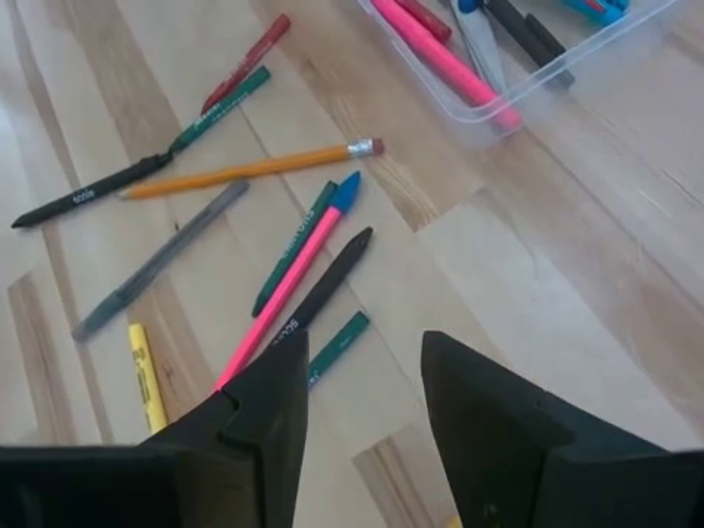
**Question:** Q: in the gripper's own frame, how should the end effector translate to align with the orange pencil @ (254, 167) (m)? Return JSON. Count right and up as positive.
**Answer:** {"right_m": -0.053, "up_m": 0.010}

**Question:** Still short of the orange pencil @ (254, 167) after the jaws advance 0.1 metres straight ahead? Return JSON.
**Answer:** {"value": true}

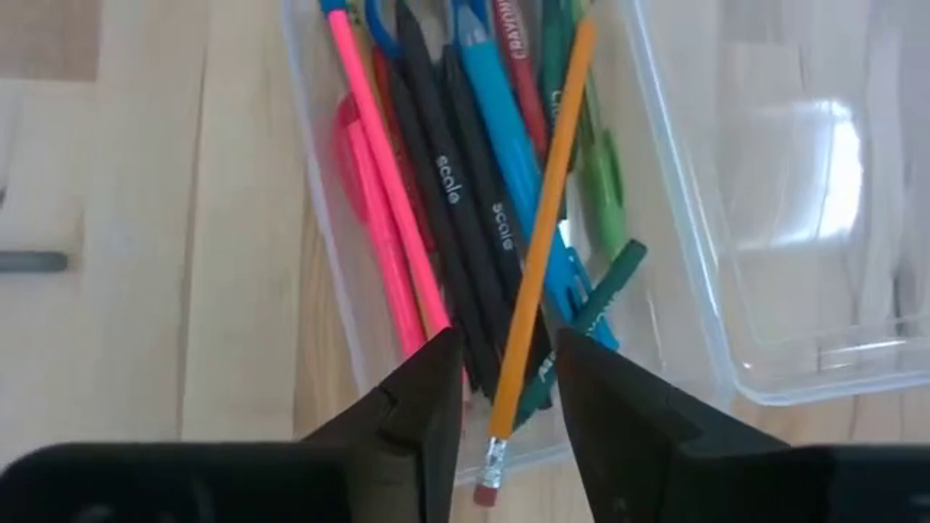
**Question:** Q: in the gripper's own frame, how should the end effector translate to align with the supply box @ (333, 218) (m)? Return JSON. Positive means right and up.
**Answer:** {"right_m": -0.066, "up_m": 0.005}

**Question:** Still short of the supply box @ (333, 218) after the jaws advance 0.044 metres straight ahead? Return JSON.
**Answer:** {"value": true}

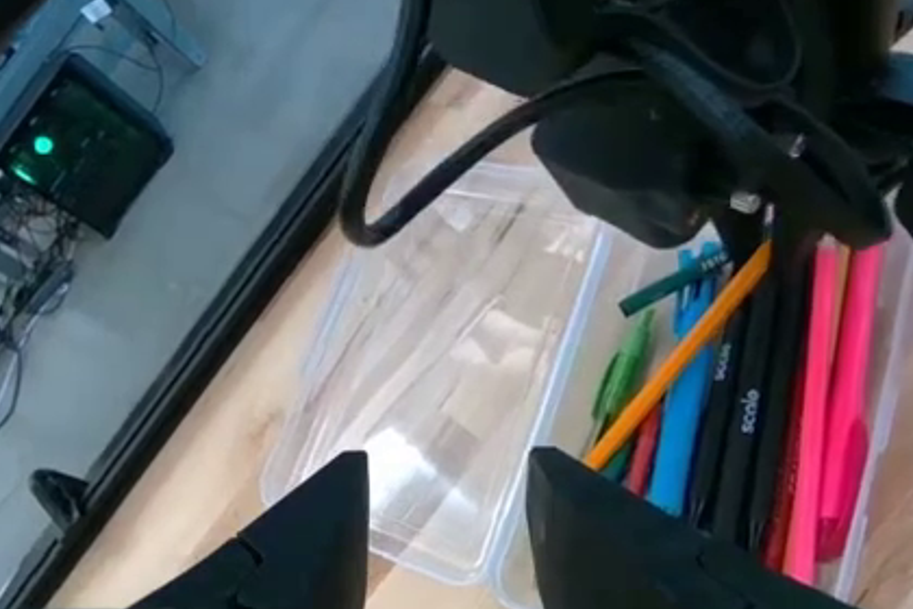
**Question:** Still short of the orange pencil @ (685, 355) after the jaws advance 0.1 metres straight ahead? Return JSON.
**Answer:** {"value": true}

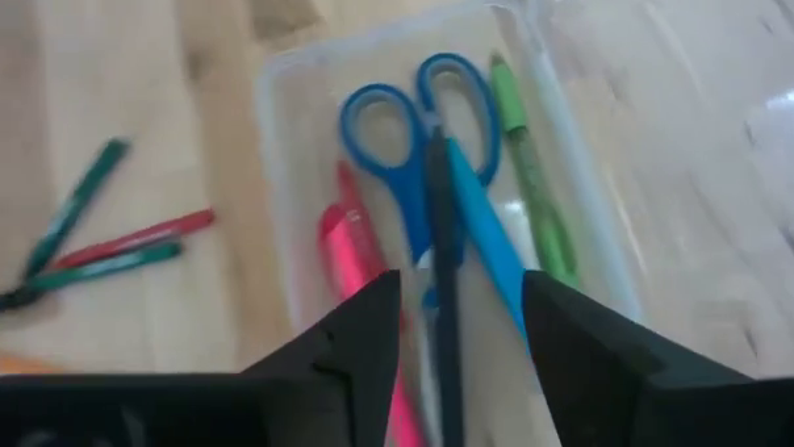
**Question:** Still short of the pink marker @ (349, 242) after the jaws advance 0.18 metres straight ahead? Return JSON.
**Answer:** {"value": false}

